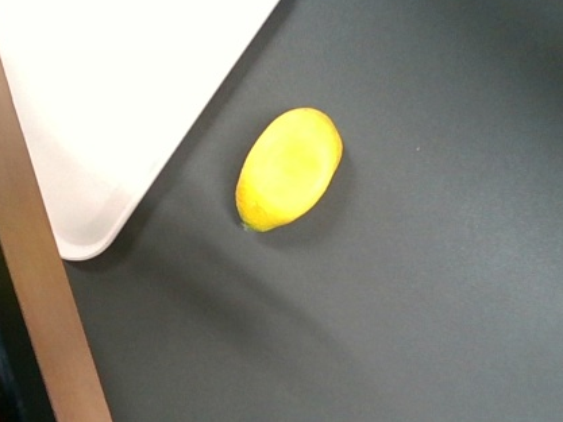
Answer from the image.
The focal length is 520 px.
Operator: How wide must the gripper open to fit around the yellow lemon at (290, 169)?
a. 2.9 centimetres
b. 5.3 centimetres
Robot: b
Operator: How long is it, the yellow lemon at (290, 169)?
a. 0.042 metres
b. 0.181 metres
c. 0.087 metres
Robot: c
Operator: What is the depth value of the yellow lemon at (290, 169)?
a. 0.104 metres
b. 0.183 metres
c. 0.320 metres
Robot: c
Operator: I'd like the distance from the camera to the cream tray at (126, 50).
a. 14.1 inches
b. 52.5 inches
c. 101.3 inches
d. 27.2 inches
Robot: a
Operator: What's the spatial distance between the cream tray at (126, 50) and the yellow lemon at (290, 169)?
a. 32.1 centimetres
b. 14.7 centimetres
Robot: b
